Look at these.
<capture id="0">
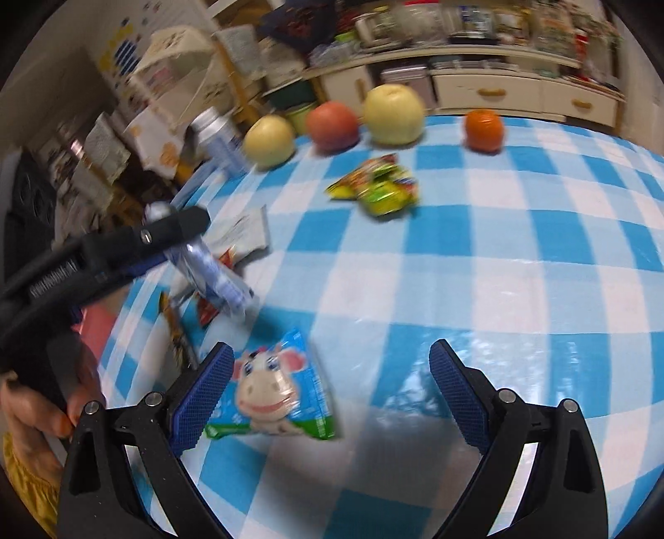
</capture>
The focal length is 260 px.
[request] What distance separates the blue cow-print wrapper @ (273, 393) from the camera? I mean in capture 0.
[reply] 134mm.
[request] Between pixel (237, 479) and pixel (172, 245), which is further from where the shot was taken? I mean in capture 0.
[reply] I think pixel (237, 479).
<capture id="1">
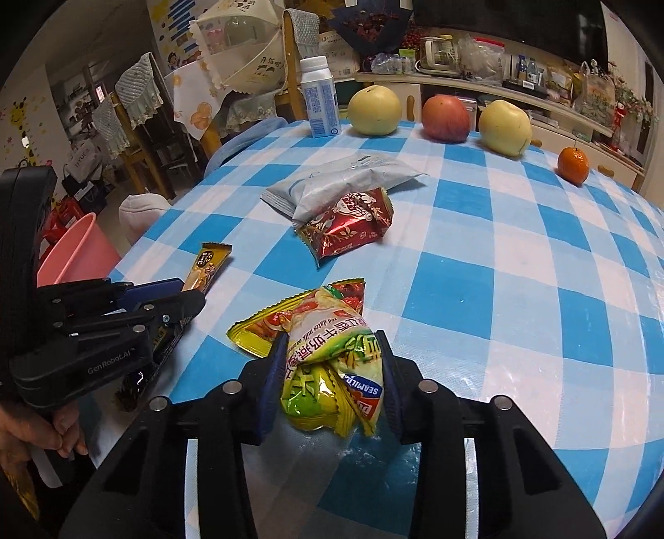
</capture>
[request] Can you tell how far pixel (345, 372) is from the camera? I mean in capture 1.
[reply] Maybe 92mm.
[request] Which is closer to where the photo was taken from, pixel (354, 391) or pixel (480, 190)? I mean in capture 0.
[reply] Pixel (354, 391) is in front.
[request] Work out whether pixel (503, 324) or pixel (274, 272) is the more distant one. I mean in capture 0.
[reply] I'd go with pixel (274, 272).
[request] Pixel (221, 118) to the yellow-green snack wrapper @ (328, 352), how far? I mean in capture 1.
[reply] Approximately 1586mm.
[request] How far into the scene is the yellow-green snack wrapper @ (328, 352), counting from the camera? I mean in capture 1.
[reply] 94mm.
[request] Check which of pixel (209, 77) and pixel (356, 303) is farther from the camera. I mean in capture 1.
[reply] Pixel (209, 77) is farther.
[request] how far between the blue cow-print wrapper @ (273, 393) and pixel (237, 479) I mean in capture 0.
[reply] About 88mm apart.
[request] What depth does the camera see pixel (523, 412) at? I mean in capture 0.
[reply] Pixel (523, 412) sits about 54mm away.
